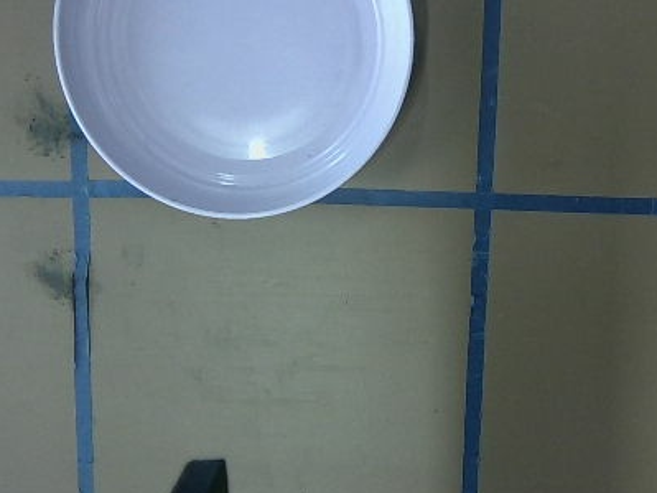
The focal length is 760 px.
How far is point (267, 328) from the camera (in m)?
0.460
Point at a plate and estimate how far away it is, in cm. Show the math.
Location: (232, 28)
Edges: (53, 32), (412, 32)
Size in pixels = 412 - 53 = 359 px
Physical size: about 19.7 cm
Distance = focal length * physical size / size in pixels = 760 * 19.7 / 359 = 41.7 cm
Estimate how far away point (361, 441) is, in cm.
46.5
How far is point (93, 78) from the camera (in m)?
0.428
